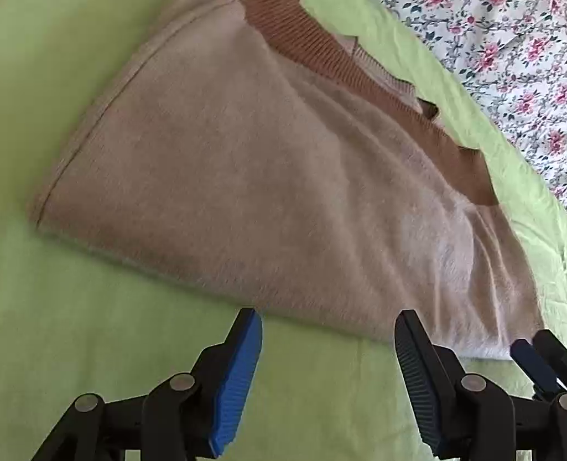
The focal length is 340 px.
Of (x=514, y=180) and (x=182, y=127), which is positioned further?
(x=514, y=180)

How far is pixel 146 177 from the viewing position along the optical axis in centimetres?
15.7

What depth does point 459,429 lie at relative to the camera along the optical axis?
0.06 meters

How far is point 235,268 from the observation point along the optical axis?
0.551 feet

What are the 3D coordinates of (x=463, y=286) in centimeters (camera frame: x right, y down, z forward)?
(15.8, 5.1, 27.0)

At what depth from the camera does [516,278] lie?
1.121ft

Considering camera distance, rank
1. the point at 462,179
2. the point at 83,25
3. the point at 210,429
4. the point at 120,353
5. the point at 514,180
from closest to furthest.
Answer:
the point at 210,429
the point at 120,353
the point at 83,25
the point at 462,179
the point at 514,180

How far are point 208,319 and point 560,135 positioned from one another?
77.3 centimetres

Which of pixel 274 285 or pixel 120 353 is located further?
pixel 274 285

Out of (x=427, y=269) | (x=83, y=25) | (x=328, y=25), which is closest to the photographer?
(x=83, y=25)

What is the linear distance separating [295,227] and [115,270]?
98 millimetres

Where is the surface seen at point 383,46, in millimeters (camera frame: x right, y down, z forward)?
(129, -251, 400)

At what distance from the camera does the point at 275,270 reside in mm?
177

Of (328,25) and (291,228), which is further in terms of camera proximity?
(328,25)

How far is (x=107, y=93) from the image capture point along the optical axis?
0.15 m

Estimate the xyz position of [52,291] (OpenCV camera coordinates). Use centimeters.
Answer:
(-9.7, 2.5, 11.7)

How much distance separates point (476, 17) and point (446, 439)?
56.4 centimetres

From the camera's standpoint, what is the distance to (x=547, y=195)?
59.6 centimetres

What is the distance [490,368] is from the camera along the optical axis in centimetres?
28.1

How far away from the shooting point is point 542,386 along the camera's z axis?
0.662 ft

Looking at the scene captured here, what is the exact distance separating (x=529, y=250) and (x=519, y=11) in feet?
1.36

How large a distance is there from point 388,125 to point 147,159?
194 mm

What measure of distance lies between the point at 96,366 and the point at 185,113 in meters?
0.14
